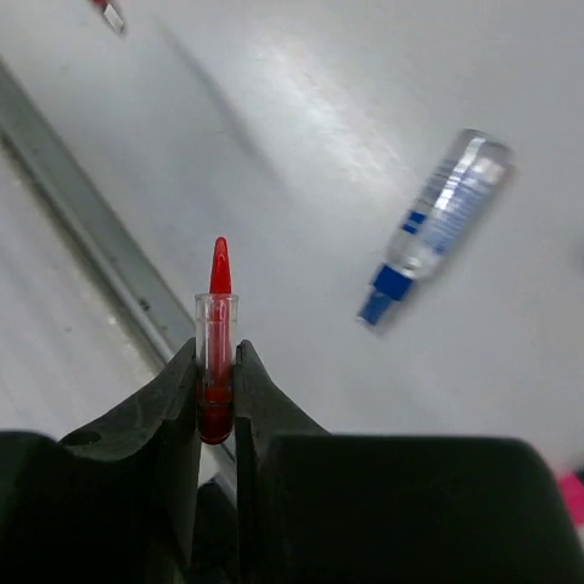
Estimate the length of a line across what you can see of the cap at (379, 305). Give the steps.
Real span: about 3.8 cm
Opposite edges: (368, 324), (399, 272)
Span in the image = sqrt((399 - 368)^2 + (324 - 272)^2) = 61 px
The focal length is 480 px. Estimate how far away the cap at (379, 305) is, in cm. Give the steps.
Distance from the camera = focal length * real span / span in the image = 480 * 3.8 / 61 = 29.9 cm
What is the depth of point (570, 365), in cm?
27.6
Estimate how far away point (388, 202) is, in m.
0.311
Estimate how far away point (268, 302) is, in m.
0.346
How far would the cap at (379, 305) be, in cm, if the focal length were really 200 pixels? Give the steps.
Distance from the camera = focal length * real span / span in the image = 200 * 3.8 / 61 = 12.5 cm
